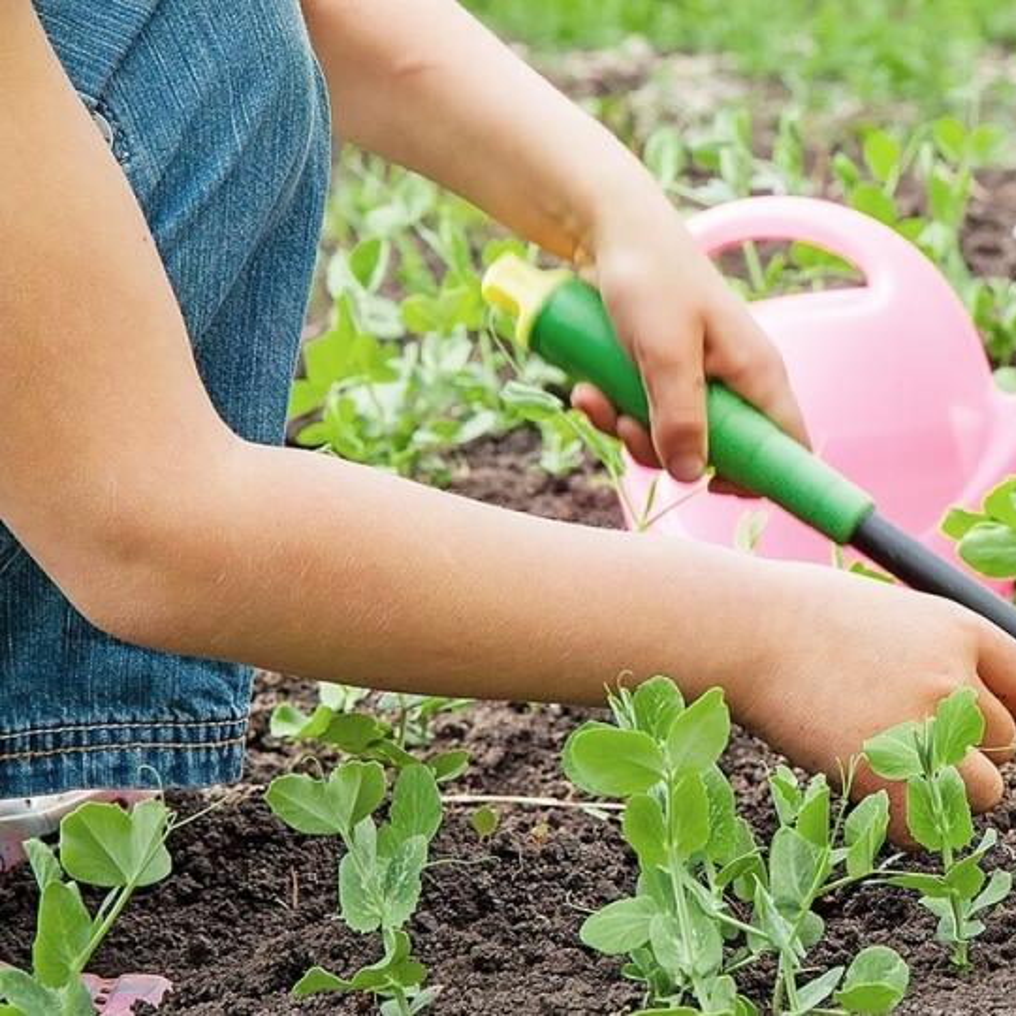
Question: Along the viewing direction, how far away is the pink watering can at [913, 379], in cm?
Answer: 146.7 cm

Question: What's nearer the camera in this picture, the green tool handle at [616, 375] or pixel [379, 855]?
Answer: pixel [379, 855]

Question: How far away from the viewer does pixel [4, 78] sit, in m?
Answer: 1.029 m

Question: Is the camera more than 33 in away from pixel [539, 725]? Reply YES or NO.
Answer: YES

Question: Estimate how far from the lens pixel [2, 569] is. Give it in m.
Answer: 1.201 m

